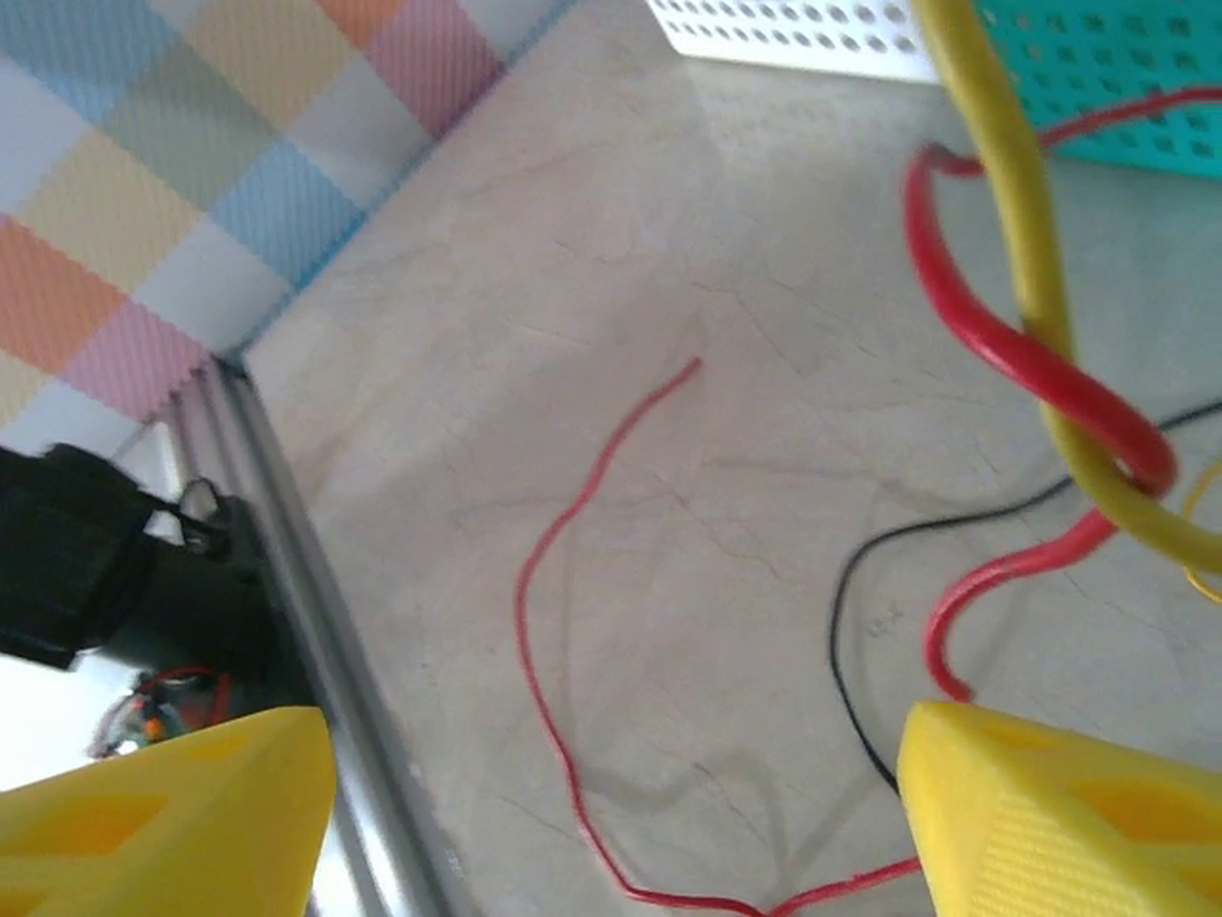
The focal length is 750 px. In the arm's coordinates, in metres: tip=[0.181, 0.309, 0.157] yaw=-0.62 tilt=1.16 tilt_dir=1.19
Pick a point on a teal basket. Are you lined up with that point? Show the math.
Teal basket: pixel (1079, 56)
Spot straight below the gripper: (892, 883)
Offset right in the image: about 0.114 m
Offset up in the image: about 0.191 m
Image right, in the arm's axes = (cos(yaw), sin(yaw)) = (cos(-0.62), sin(-0.62)) = (0.814, -0.581)
Image up, in the arm's axes = (-sin(yaw), cos(yaw)) = (0.581, 0.814)
Move = offset right * image right + offset up * image up = 0.114 * (0.814, -0.581) + 0.191 * (0.581, 0.814) = (0.204, 0.089) m
New position = tip + move = (0.181, 0.309) + (0.204, 0.089) = (0.385, 0.398) m
Length of the move = sqrt(0.204^2 + 0.089^2) = 0.223 m
Lined up (within 0.02 m)? 0.223 >= 0.02, so no
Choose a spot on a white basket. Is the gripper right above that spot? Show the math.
White basket: pixel (867, 39)
Spot straight below the gripper: (892, 883)
Offset right in the image: about 0.073 m, ignoring height (the point only appears left of the landing spot because of the viewpoint)
Offset up in the image: about 0.316 m
Image right, in the arm's axes = (cos(yaw), sin(yaw)) = (cos(-0.62), sin(-0.62)) = (0.814, -0.581)
Image up, in the arm's axes = (-sin(yaw), cos(yaw)) = (0.581, 0.814)
Move = offset right * image right + offset up * image up = 0.073 * (0.814, -0.581) + 0.316 * (0.581, 0.814) = (0.243, 0.215) m
New position = tip + move = (0.181, 0.309) + (0.243, 0.215) = (0.424, 0.524) m
Length of the move = sqrt(0.243^2 + 0.215^2) = 0.324 m
Lined up (within 0.02 m)? 0.324 >= 0.02, so no
